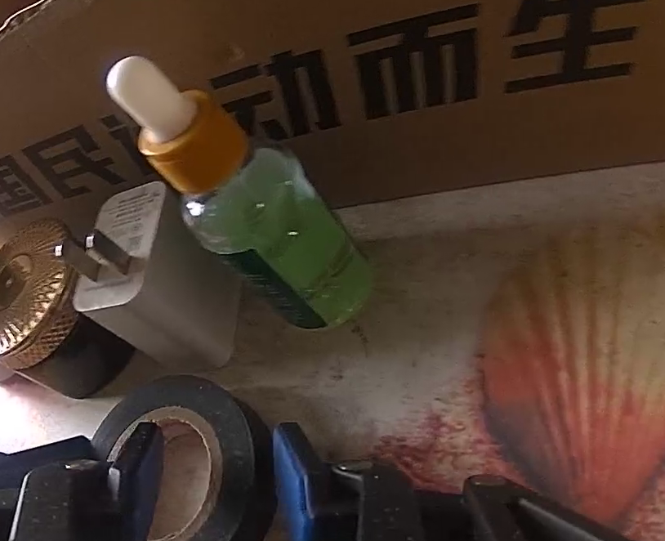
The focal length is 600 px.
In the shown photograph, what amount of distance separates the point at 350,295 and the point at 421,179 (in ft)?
0.143

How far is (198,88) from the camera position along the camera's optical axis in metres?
0.161

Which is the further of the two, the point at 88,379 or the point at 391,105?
the point at 88,379

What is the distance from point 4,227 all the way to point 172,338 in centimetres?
12.1

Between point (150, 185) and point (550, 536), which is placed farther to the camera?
point (150, 185)

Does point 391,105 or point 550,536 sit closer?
point 550,536

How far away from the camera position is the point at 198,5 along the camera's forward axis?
13.4 centimetres

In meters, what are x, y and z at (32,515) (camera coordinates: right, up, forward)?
(-0.040, -0.034, 0.071)

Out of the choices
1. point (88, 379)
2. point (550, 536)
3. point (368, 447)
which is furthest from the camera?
point (88, 379)

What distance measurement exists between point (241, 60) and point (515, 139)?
0.260 feet

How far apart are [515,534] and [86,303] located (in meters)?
0.140

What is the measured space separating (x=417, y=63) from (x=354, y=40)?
0.017m

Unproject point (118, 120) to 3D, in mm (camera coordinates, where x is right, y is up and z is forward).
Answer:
(-63, 46, 174)

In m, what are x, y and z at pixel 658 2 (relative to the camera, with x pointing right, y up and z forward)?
(0.077, 0.060, 0.116)

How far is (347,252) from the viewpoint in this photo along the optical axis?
17.5 cm

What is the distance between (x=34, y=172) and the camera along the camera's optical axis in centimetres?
20.2

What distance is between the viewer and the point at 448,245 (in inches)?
7.33

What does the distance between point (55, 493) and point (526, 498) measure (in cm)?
7.0

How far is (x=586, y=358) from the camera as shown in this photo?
0.494ft

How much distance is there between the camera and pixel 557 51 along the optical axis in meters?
0.136

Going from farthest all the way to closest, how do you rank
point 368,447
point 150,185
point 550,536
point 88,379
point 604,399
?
point 88,379 > point 150,185 > point 368,447 > point 604,399 > point 550,536

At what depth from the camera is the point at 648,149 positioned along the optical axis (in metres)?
0.162

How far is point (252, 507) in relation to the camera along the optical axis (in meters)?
0.133
